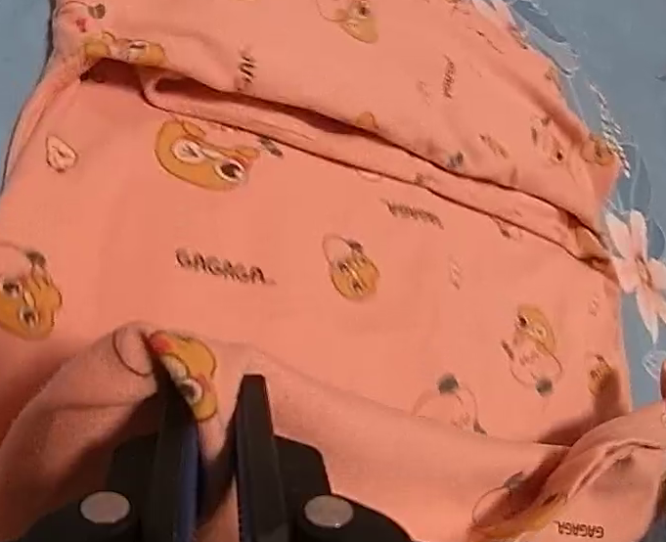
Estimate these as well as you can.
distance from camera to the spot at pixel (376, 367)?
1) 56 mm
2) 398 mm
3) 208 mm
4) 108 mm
3

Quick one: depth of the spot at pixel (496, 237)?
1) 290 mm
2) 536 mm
1

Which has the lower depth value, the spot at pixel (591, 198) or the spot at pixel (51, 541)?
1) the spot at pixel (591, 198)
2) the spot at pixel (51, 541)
2

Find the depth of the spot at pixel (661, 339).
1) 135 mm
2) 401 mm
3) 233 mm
2

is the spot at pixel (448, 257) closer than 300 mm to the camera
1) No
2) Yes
2

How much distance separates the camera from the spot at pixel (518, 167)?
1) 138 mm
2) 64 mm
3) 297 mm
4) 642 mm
3

